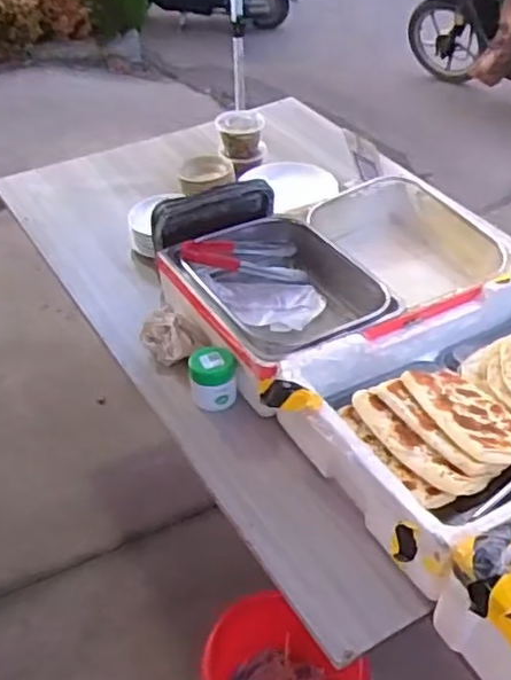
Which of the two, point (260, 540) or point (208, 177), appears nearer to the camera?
point (260, 540)

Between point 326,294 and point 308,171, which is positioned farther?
point 308,171

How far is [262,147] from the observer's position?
1820mm

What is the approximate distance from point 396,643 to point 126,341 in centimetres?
88.0

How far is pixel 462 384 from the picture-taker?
1.102 meters

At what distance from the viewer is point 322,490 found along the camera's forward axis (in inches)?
39.71

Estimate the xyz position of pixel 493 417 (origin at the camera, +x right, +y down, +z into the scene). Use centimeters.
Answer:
(35.1, 11.5, 102.4)

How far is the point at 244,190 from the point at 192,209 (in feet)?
0.365

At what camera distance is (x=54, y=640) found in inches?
61.74

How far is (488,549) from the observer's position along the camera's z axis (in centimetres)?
76.6

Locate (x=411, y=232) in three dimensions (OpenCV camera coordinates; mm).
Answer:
(332, -227, 1515)

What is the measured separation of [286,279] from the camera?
1352mm

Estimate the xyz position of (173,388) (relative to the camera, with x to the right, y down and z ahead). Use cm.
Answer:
(-14.1, 8.5, 123.1)

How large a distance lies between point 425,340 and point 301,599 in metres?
0.520

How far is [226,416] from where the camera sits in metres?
1.149

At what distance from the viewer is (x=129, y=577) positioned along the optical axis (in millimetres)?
1658

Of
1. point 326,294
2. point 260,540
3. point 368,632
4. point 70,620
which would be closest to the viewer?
point 368,632

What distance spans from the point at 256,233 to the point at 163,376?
34.6cm

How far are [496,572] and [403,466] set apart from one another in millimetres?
243

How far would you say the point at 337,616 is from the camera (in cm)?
86.0

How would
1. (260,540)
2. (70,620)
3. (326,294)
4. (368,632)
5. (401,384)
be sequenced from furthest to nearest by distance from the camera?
1. (70,620)
2. (326,294)
3. (401,384)
4. (260,540)
5. (368,632)

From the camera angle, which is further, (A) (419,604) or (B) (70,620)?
(B) (70,620)

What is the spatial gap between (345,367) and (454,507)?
11.15 inches
